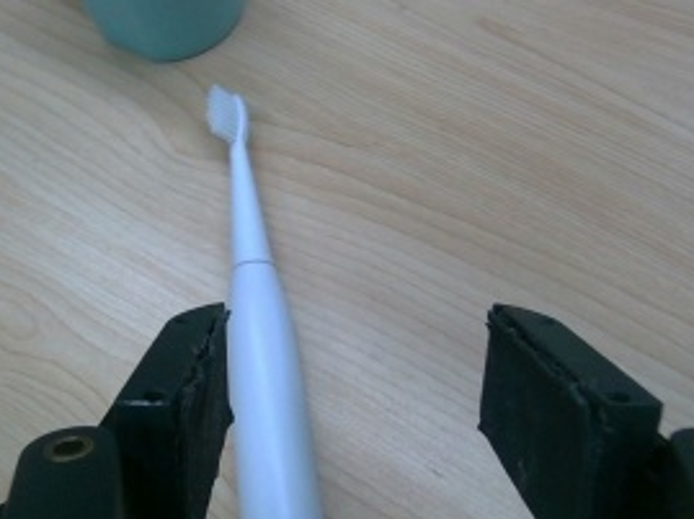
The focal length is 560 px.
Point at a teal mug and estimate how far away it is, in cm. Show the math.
Pixel: (166, 29)
Edges: (101, 30), (228, 30)
Apparent size = 228 − 101 = 127 px
Physical size ≈ 5.7 cm
Depth = focal length × physical size / apparent size = 560 × 5.7 / 127 = 25.1 cm
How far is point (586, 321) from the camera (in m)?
0.200
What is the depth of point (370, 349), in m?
0.199
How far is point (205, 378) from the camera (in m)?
0.082
